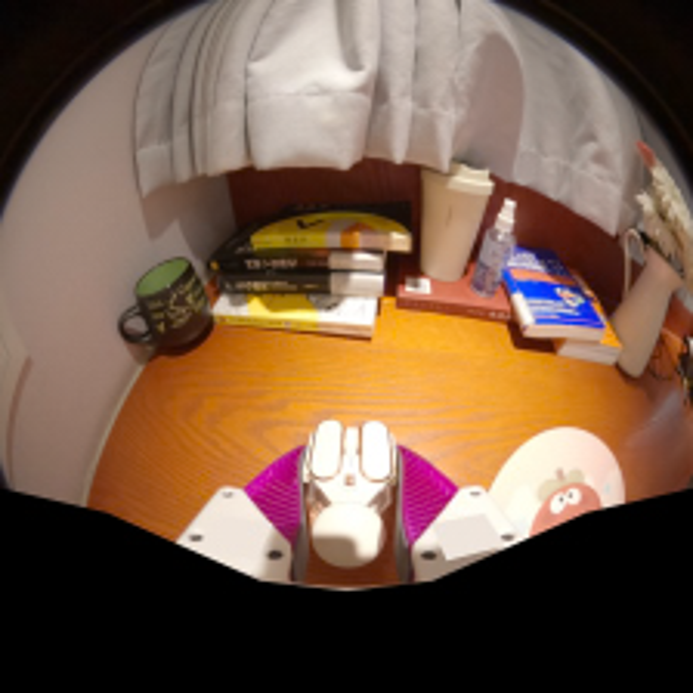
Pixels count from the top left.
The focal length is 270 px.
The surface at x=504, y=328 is 0.0 centimetres above the table.
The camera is 22.6 centimetres above the table.
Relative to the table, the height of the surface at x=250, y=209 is 8.2 centimetres.
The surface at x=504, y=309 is 2.5 centimetres above the table.
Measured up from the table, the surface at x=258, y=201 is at 9.7 centimetres.
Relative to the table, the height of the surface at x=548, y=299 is 5.3 centimetres.
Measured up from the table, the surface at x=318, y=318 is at 2.3 centimetres.
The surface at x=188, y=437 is 0.0 centimetres above the table.
